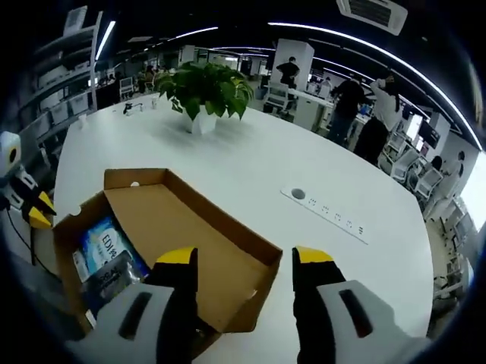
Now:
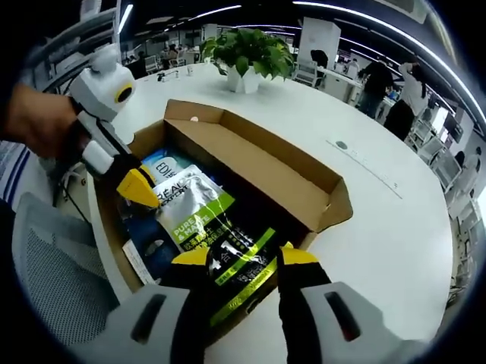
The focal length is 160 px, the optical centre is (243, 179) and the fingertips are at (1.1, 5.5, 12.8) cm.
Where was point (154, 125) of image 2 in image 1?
[95, 197]
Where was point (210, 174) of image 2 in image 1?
[138, 261]
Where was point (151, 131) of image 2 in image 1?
[93, 203]
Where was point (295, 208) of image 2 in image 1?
[210, 300]
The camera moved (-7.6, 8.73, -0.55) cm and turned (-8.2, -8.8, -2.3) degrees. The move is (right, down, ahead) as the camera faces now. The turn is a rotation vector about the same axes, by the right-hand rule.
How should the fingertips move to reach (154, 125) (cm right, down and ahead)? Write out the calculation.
In image 1: (95, 197)
Lens distortion: too large to triangulate
Estimated depth ~ 24.3 cm
Right of the camera ~ -15.9 cm
Down from the camera ~ -9.6 cm
Offset = (right, down, depth) - fingertips = (-15.9, -9.6, 24.3) - (1.1, 5.5, 12.8) = (-17.0, -15.1, 11.5) cm
Between the fingers? no
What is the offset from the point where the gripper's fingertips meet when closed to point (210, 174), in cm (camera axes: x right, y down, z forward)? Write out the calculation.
In image 1: (138, 261)
Lens distortion: too large to triangulate
Estimated depth ~ 20.3 cm
Right of the camera = (x - centre x) * depth / focal length = (210 - 243) * 20.3 / 160 = -4.2 cm
Down from the camera = (y - centre y) * depth / focal length = (174 - 179) * 20.3 / 160 = -0.6 cm
Offset = (right, down, depth) - fingertips = (-4.2, -0.6, 20.3) - (1.1, 5.5, 12.8) = (-5.3, -6.1, 7.5) cm
Between the fingers? no
